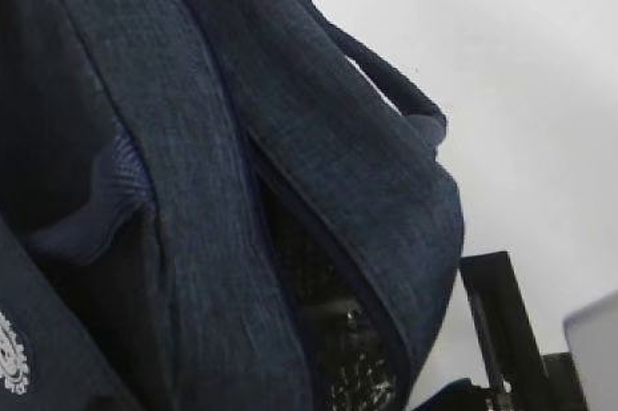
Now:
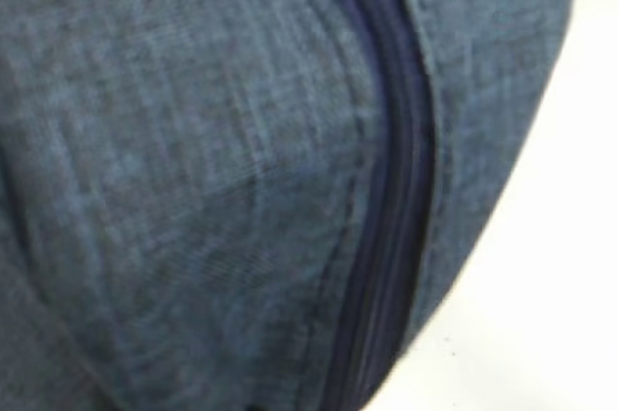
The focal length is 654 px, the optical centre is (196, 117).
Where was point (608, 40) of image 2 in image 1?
[596, 178]
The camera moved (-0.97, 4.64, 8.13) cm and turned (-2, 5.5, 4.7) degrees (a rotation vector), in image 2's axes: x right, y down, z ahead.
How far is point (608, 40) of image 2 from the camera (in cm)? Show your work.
Match in image 1: (596, 178)
Lens distortion: small
Without the rotation = (596, 178) rotated by (2, -5.5, -4.7) degrees = (516, 124)
Shift in x = 516 - 608 = -92 px
Pixels from centre = 516 - 196 = 320 px
Depth = (focal length × move right - pixels from centre × move ahead) / shift = (654 × (-0.97) - 320 × 8.13) / (-92) = (-634.38 - 2601.6) / (-92) = -3235.98 / (-92) = 35.2 cm
